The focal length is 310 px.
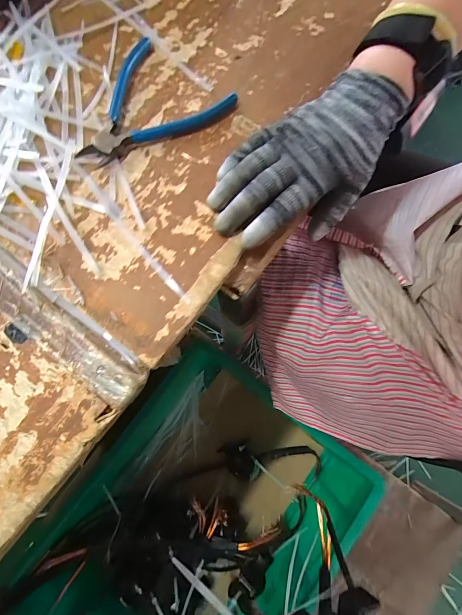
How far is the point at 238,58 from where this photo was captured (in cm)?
30.6

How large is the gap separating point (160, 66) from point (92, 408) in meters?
0.33

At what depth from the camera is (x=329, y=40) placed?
31.4cm

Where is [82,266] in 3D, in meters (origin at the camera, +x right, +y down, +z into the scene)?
(-0.123, -0.035, 0.259)

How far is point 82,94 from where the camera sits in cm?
30.0

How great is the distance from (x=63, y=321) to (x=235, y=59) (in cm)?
30.0

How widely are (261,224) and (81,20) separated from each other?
0.29 metres

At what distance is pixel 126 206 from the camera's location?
27.1 centimetres

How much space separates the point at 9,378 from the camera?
231 millimetres

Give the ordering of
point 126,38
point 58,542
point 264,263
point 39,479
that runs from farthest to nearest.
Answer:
point 58,542
point 126,38
point 264,263
point 39,479

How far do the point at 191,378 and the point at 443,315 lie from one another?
1.982 feet

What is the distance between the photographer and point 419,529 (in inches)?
27.97

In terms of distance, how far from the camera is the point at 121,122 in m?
0.29

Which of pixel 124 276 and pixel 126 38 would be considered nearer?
pixel 124 276

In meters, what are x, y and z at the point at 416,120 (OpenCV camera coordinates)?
(0.173, -0.174, 0.283)

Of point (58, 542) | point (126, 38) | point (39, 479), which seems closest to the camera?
point (39, 479)

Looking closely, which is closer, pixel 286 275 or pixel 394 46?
pixel 394 46

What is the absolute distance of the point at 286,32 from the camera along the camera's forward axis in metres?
0.31

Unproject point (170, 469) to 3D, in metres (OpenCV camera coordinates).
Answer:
(-0.136, 0.368, 0.718)

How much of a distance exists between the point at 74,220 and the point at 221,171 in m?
0.13

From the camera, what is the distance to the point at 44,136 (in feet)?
0.90

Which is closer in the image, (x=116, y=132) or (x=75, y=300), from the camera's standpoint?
(x=75, y=300)

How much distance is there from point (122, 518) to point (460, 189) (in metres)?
0.79
